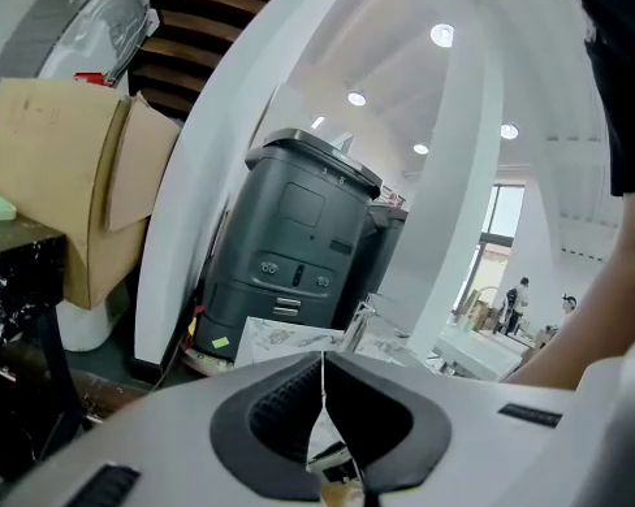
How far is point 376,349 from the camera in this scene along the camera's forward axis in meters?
0.51

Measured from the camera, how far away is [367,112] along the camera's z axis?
471.7 cm

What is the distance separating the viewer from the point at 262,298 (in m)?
0.70

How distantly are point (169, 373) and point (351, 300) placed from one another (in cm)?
98.6

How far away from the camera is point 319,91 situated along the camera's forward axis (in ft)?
13.81

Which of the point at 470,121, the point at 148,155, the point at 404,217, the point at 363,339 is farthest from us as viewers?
the point at 404,217

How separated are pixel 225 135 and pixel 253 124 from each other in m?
0.73

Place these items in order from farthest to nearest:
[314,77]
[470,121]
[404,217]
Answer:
[314,77], [404,217], [470,121]

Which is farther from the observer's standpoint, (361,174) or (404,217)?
(404,217)

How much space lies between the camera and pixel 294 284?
2.421 feet

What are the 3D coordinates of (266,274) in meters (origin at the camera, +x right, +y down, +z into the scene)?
(-0.184, 0.077, 0.690)

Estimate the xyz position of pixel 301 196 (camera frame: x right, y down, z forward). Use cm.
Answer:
(-5.8, -20.1, 68.0)

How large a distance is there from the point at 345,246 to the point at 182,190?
2.011 feet

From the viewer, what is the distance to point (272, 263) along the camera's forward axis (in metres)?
0.69

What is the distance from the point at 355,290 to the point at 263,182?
81.1cm

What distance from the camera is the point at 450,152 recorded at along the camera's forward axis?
64.7 cm

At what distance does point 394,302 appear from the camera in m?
0.72

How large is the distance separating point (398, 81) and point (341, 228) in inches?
213.32

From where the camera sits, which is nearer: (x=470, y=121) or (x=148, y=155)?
(x=148, y=155)

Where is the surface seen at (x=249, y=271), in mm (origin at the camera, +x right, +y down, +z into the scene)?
(-241, 62, 671)

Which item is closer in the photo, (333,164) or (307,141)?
(307,141)

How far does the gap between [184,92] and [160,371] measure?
92.44 inches

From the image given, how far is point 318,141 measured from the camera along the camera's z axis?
0.61m
